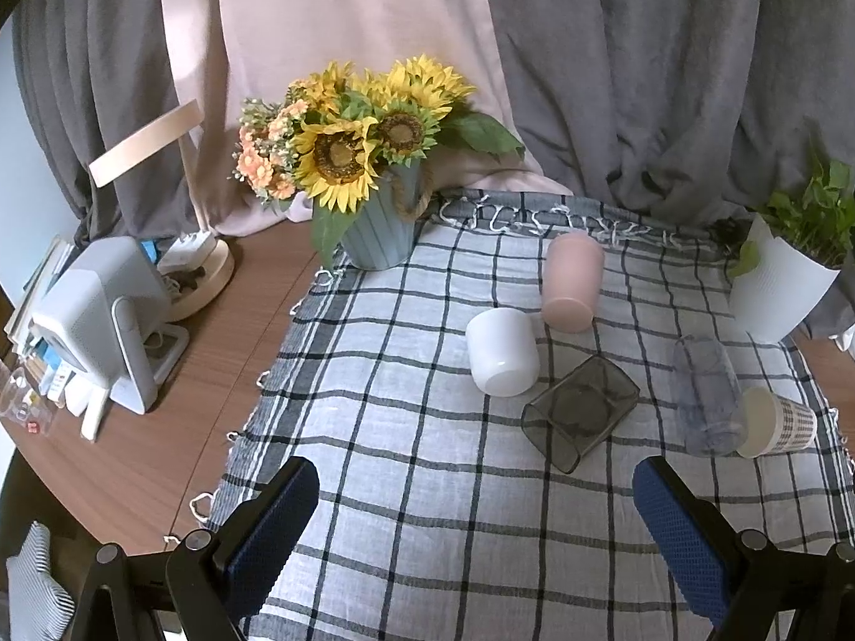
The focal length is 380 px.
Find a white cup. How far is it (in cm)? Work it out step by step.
Position in the image: (501, 350)
Endpoints: (497, 307), (509, 397)
Size in the image = √((509 - 497)² + (397 - 307)²) = 91 px
Physical size ≈ 8.4 cm
Depth = focal length · physical size / size in the image = 380 · 8.4 / 91 = 35.1 cm
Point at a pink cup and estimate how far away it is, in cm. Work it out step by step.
Position in the image: (571, 280)
Endpoints: (542, 279), (601, 284)
Size in the image = √((601 - 542)² + (284 - 279)²) = 59 px
Physical size ≈ 6.7 cm
Depth = focal length · physical size / size in the image = 380 · 6.7 / 59 = 43.2 cm
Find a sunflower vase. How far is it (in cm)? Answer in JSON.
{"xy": [380, 221], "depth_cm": 43.0}
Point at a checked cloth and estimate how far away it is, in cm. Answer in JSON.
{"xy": [455, 538], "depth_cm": 28.5}
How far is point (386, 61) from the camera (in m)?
0.39
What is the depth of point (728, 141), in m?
0.36
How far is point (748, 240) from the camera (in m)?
0.39
